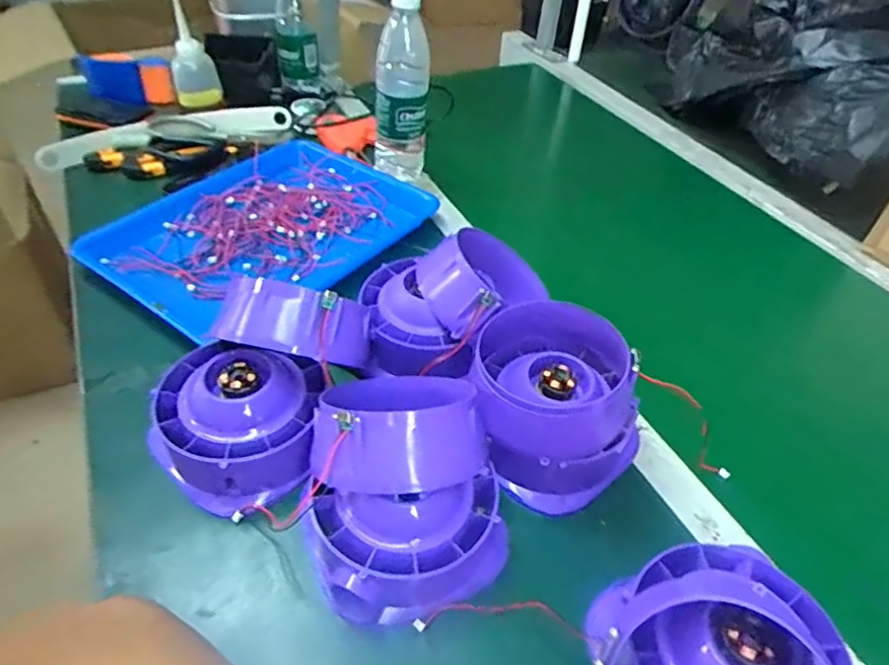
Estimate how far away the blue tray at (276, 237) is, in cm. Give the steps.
Edge pixels: (71, 255), (436, 199)
True size ≈ 42.6 cm
Apparent size = √((436 − 71)² + (255 − 199)²) = 369 px
Focal length ≈ 600 px
Distance from the camera = focal length × true size / apparent size = 600 × 42.6 / 369 = 69.3 cm
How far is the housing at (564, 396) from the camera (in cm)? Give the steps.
Edge pixels: (553, 300), (553, 515)
True size ≈ 17.4 cm
Apparent size = 515 − 300 = 215 px
Distance from the camera = focal length × true size / apparent size = 600 × 17.4 / 215 = 48.6 cm
